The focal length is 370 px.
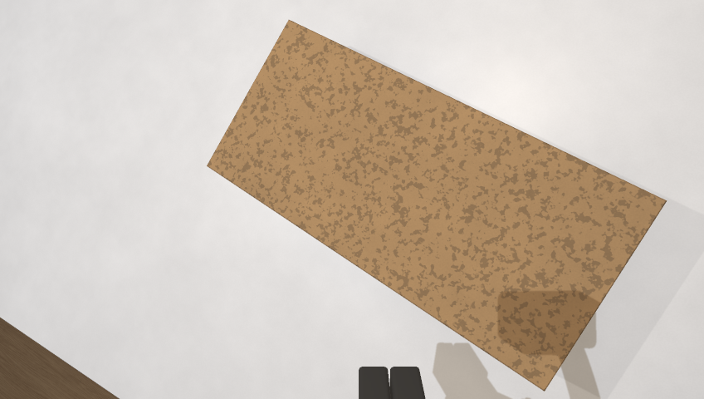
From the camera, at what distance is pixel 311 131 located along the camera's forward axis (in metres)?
0.236

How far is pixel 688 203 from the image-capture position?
8.84 inches

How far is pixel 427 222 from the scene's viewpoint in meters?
0.212

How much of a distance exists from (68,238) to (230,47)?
23.2 cm

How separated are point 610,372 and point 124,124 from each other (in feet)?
1.385

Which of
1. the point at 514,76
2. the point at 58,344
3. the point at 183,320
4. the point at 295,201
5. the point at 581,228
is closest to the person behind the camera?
the point at 581,228

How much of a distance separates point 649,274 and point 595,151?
0.081m

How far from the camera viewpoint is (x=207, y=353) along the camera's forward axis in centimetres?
29.9

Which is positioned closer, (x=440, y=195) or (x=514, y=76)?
(x=440, y=195)

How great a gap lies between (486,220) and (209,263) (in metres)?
0.220

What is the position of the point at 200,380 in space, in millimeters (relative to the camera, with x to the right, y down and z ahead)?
(-121, 144, 298)

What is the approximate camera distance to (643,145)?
0.766 feet

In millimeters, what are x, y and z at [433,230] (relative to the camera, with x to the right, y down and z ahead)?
(46, 18, 211)

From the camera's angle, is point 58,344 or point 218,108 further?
point 58,344

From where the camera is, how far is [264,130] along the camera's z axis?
245 mm

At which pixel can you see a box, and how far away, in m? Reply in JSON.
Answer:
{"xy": [435, 199], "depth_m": 0.212}

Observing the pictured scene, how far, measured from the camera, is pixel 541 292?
19.4cm

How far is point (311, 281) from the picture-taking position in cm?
28.2
